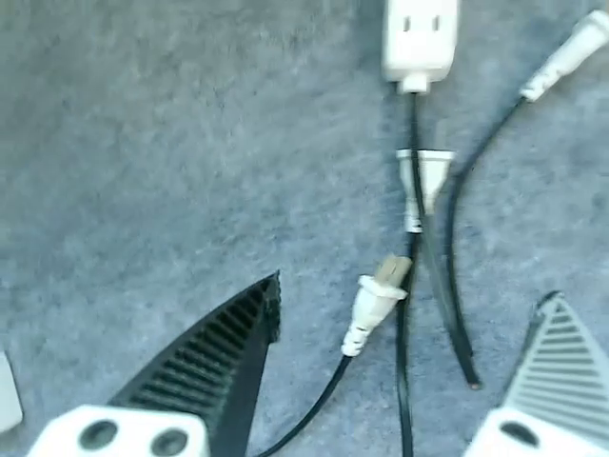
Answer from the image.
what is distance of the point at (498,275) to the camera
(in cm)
Around 21.0 centimeters.
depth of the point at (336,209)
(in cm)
Maybe 22.6 centimeters.
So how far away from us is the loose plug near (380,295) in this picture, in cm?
Approximately 20.4 centimeters.
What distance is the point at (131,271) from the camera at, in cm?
That's 25.0 centimeters.
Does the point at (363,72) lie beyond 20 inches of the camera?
no
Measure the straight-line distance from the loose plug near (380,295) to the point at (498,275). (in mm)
Approximately 59 millimeters.
